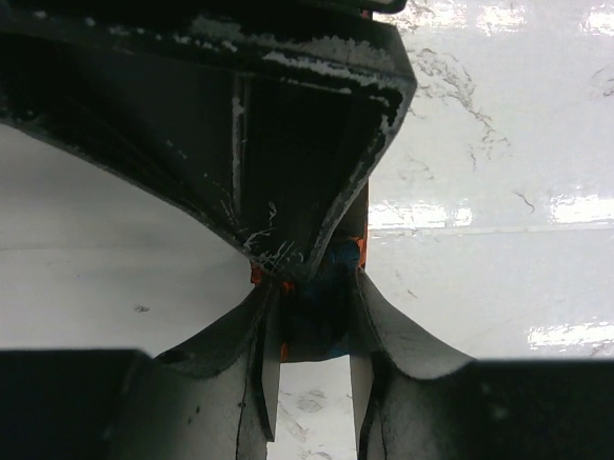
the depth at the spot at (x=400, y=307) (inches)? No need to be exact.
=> ~7 inches
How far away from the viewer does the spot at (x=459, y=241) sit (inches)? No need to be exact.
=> ~7 inches
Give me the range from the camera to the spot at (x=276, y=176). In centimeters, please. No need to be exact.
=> ~9 centimeters
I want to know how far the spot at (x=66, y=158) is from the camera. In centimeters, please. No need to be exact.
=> ~15 centimeters
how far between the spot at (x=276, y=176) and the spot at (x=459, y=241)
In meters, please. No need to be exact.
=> ~0.11 meters
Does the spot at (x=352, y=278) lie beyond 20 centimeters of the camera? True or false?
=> false
